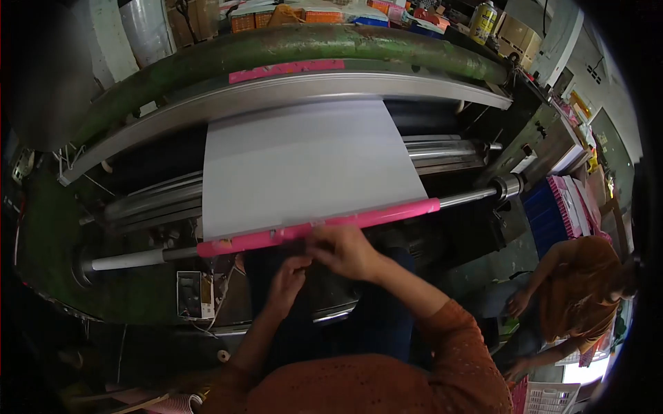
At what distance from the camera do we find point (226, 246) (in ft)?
1.09

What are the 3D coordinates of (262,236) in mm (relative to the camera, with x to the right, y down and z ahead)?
(-104, 43, 341)

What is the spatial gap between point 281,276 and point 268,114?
0.38 meters

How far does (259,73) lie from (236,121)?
1.274 ft

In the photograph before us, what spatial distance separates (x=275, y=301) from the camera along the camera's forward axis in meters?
0.34

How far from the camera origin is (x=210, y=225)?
364mm

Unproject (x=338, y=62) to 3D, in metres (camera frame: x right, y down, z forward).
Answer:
(0.054, -0.618, 0.722)

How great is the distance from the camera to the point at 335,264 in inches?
11.60

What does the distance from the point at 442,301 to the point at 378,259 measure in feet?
0.44

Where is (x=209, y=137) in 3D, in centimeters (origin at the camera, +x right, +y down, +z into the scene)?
(-27.5, -17.4, 42.9)

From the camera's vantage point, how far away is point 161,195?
39.0 centimetres

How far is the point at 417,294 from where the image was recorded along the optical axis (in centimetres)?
28.0

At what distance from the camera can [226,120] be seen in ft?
1.50

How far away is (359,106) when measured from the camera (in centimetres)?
50.2

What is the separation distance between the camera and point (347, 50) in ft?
0.92

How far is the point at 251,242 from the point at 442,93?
0.50 meters

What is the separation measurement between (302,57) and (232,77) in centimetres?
56.0
